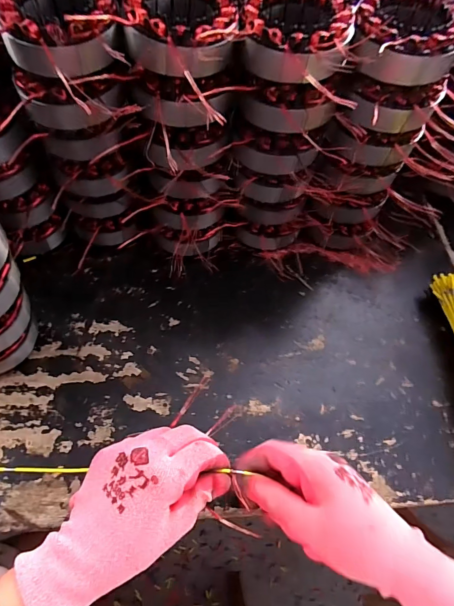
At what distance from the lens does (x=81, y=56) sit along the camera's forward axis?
276 millimetres

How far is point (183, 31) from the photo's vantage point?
268mm

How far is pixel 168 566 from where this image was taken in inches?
28.79

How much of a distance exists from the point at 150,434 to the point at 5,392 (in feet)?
0.57

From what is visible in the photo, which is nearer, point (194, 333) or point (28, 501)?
point (28, 501)

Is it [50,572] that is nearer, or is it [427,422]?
[50,572]

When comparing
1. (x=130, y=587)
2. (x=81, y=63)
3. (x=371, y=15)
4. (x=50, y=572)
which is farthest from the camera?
(x=130, y=587)

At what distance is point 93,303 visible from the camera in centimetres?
40.3

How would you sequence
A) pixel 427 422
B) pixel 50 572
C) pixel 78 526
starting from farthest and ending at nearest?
pixel 427 422 > pixel 78 526 > pixel 50 572

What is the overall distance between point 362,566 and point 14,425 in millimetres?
302

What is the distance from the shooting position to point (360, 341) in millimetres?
421

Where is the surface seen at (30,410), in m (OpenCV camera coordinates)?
(-0.189, 0.104, 0.329)

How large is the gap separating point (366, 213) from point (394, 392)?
200mm

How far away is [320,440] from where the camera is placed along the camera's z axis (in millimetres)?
355

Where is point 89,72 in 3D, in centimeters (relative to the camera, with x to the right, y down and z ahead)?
(-10.5, -17.3, 28.4)

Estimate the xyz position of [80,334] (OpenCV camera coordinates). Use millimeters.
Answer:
(-158, 35, 380)

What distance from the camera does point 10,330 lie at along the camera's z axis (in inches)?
12.21

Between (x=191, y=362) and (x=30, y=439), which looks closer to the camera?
(x=30, y=439)

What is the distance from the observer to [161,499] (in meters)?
0.23

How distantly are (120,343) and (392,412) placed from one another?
0.29 m

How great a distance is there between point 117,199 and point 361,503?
0.36 m

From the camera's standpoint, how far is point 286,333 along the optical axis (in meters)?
0.42

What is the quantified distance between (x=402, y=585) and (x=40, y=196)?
1.457 feet
